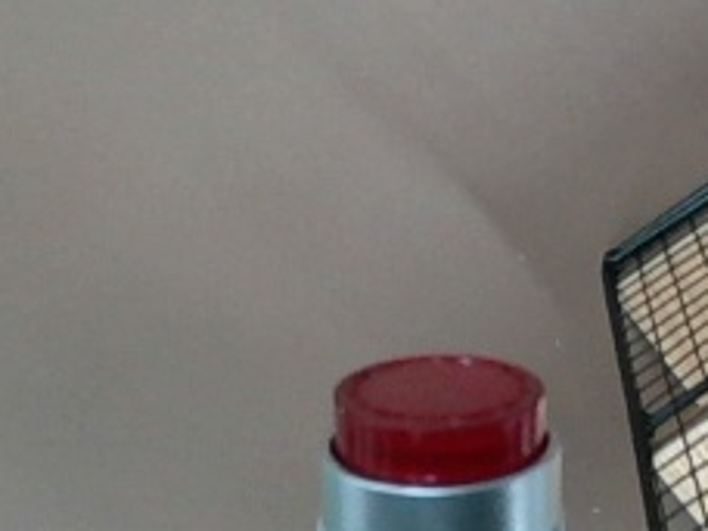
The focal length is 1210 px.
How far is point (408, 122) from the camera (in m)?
0.497
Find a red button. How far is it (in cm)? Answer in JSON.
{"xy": [442, 417], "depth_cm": 12.7}
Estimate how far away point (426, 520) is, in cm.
12.5
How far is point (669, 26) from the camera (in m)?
0.483
